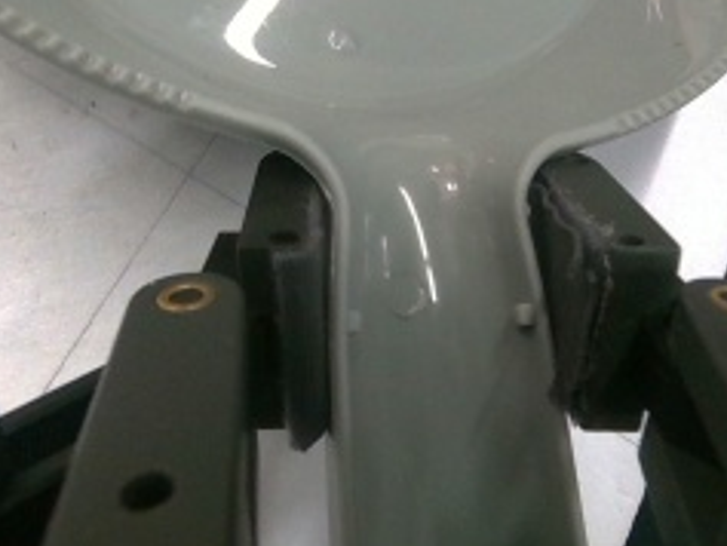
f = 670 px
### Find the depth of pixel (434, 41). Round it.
13 cm

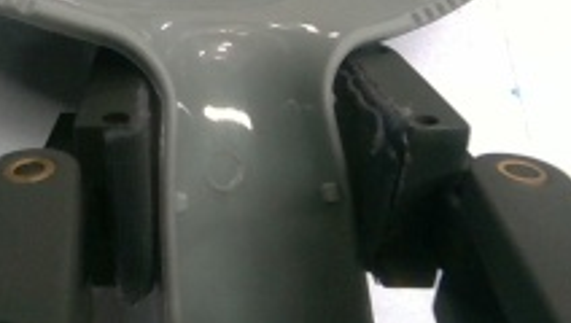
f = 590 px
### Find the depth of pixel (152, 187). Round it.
9 cm

